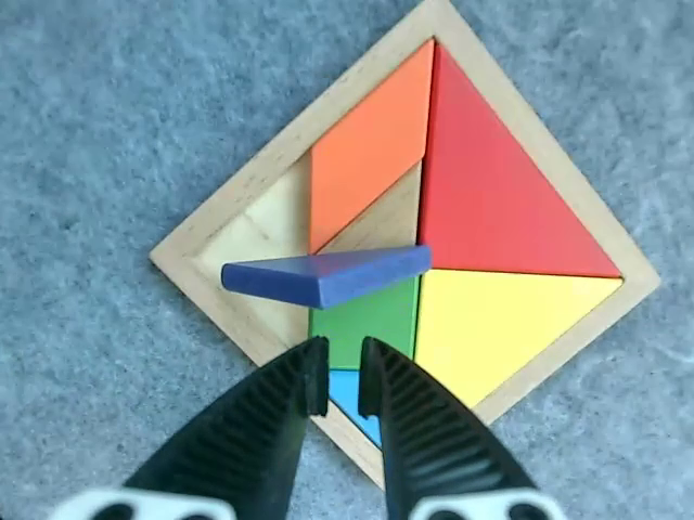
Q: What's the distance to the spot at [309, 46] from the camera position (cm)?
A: 15.1 centimetres
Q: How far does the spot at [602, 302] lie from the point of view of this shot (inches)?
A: 6.4 inches
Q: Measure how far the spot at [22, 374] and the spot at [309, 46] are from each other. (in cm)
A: 14.4 centimetres
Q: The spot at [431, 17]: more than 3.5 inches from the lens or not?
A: Yes
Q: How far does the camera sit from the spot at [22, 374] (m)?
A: 0.164 metres
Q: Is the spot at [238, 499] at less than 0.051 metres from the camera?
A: No
